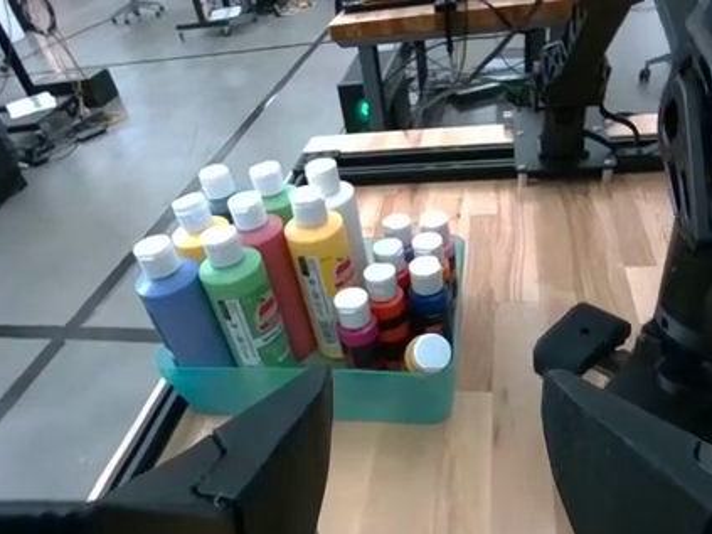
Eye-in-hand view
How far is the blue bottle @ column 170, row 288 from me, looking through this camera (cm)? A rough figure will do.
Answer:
40 cm
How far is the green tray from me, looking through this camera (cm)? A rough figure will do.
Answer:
43 cm
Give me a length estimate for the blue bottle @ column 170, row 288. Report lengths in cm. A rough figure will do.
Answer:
11 cm
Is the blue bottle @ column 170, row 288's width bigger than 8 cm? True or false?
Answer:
False
